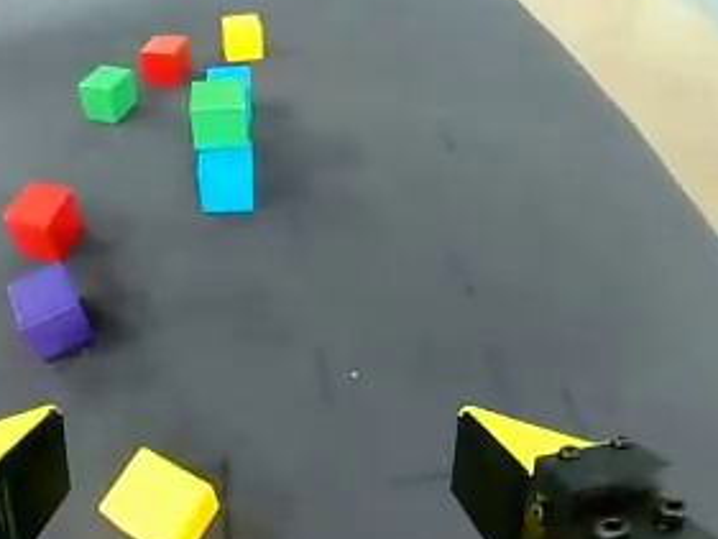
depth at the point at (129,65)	40cm
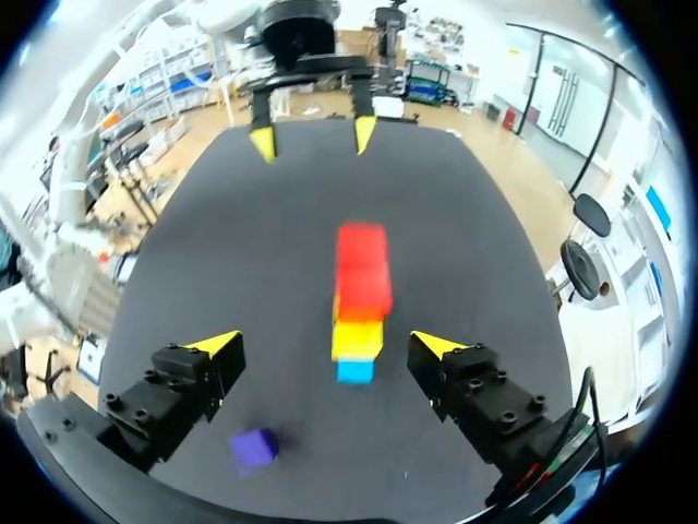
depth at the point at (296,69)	18cm
